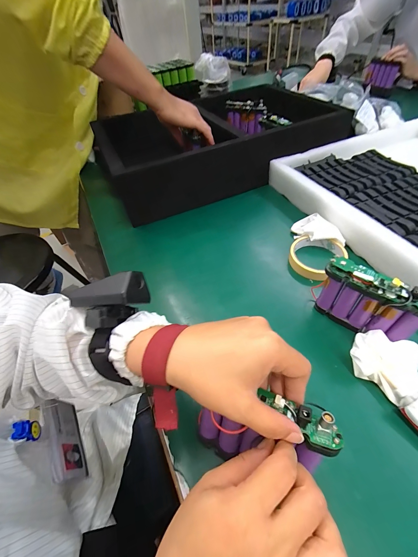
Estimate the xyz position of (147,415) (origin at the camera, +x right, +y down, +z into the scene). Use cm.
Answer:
(-11.1, 24.7, 43.9)

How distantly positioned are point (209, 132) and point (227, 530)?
2.058 feet

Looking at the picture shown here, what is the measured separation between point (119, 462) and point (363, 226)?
524mm

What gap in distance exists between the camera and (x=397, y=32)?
92.8 centimetres

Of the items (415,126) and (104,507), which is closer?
(104,507)

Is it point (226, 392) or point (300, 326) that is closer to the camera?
point (226, 392)

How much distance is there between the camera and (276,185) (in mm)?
561

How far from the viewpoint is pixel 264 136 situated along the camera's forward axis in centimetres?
51.0

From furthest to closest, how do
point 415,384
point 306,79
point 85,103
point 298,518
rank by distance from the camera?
point 306,79, point 85,103, point 415,384, point 298,518

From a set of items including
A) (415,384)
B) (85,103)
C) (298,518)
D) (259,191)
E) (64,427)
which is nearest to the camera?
(298,518)

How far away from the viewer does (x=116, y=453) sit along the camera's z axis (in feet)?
1.239

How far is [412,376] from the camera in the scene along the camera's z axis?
261 mm

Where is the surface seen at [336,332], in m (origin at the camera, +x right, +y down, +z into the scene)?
(0.174, 0.074, 0.334)

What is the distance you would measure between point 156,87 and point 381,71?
0.894 m

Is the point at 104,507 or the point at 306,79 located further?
the point at 306,79

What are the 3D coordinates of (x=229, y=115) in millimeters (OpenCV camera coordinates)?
(60, -482, 722)

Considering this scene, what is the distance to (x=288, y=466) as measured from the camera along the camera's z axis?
0.534 feet

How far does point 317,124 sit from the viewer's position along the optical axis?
0.520 m

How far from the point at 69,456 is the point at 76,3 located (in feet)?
2.015

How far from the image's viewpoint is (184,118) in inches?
20.03

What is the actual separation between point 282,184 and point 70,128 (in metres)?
0.586

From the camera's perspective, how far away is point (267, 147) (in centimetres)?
53.5

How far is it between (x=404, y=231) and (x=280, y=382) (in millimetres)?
342
